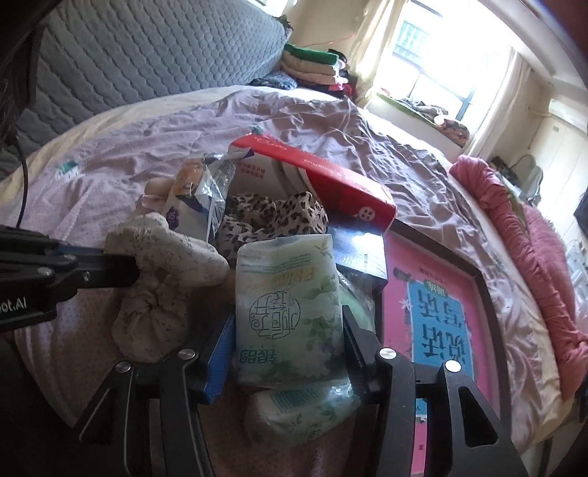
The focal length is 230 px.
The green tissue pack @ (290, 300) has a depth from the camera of 0.104 m.
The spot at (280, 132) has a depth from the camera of 0.474 m.
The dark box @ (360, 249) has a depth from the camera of 0.173 m.
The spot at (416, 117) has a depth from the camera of 2.172 m.
